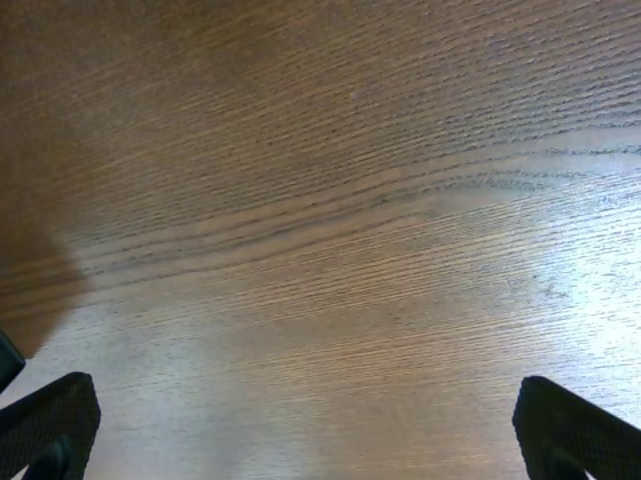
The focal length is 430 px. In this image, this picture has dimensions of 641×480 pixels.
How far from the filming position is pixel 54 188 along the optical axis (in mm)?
214

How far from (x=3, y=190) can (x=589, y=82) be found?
0.897 feet

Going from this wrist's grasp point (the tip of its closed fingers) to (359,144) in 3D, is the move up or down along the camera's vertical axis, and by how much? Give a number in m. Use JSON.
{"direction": "up", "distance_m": 0.075}

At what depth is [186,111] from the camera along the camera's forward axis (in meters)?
0.187

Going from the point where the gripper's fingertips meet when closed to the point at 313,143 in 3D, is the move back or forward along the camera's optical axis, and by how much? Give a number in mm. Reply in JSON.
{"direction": "forward", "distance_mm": 93}

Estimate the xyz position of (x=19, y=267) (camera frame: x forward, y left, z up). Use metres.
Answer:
(0.243, 0.174, -0.016)

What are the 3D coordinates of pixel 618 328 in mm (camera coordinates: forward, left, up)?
(217, -147, -44)

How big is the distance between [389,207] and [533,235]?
66 mm

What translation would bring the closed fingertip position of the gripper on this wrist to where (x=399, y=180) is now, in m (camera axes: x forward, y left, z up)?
(0.097, -0.038, 0.061)

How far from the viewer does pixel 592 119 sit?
6.72 inches

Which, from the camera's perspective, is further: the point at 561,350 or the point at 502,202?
the point at 561,350

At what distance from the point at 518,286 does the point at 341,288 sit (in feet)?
0.282

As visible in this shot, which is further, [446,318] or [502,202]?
[446,318]

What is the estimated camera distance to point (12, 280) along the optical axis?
0.817 ft

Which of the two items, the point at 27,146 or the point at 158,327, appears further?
the point at 158,327

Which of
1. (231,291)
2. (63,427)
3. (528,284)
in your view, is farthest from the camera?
(231,291)

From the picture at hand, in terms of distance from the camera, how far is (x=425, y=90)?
0.172 meters

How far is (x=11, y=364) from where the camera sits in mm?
273

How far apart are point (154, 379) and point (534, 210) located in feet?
0.795

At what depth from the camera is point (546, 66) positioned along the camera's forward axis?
16.3 centimetres

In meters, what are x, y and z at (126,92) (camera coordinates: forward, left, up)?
(0.186, 0.085, 0.065)

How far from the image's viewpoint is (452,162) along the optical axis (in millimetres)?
185

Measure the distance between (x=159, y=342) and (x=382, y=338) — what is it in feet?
0.437

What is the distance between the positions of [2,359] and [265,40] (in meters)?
0.260

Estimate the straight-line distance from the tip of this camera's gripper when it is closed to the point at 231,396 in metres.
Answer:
0.200

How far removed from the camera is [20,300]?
0.256 meters

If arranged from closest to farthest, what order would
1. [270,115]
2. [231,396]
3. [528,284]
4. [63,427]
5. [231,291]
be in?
[63,427] < [270,115] < [528,284] < [231,291] < [231,396]
